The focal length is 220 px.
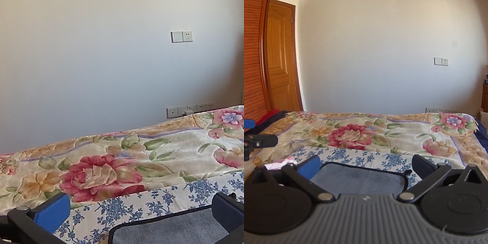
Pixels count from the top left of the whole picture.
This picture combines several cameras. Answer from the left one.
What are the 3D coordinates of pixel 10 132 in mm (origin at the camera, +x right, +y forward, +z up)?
(-923, 1665, -67)

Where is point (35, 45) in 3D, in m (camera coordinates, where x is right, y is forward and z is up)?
(-0.651, 1.489, 0.574)

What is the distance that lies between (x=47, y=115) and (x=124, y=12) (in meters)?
0.973

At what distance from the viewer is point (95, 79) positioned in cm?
162.6

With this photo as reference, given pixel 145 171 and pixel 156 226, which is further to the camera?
pixel 145 171

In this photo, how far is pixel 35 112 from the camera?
164.3 centimetres

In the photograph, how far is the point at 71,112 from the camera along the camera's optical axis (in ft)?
5.514

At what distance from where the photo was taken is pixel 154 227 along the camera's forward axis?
416 mm

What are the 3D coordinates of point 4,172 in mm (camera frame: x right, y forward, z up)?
(-472, 773, -189)

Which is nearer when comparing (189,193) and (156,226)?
(156,226)

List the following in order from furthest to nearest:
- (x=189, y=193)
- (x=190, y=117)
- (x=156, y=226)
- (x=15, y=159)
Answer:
(x=190, y=117), (x=15, y=159), (x=189, y=193), (x=156, y=226)

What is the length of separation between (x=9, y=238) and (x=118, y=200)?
47.3 cm

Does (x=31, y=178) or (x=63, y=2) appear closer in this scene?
(x=31, y=178)

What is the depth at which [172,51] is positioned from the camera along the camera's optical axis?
1616 mm

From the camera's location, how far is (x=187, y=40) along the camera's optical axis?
5.245 ft

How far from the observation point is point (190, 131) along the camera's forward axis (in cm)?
88.5

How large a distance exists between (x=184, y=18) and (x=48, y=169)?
1455mm

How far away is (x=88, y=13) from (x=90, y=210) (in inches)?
55.26

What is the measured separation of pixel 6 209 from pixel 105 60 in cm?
126.8

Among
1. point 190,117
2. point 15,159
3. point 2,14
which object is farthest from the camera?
point 2,14

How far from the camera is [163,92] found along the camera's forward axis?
67.39 inches

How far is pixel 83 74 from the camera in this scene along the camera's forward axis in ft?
5.260
